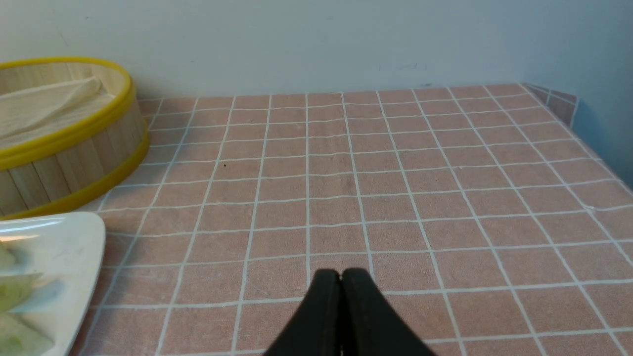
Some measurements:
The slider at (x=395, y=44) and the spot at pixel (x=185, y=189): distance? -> not in the image
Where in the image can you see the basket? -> (x=74, y=163)
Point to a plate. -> (x=74, y=247)
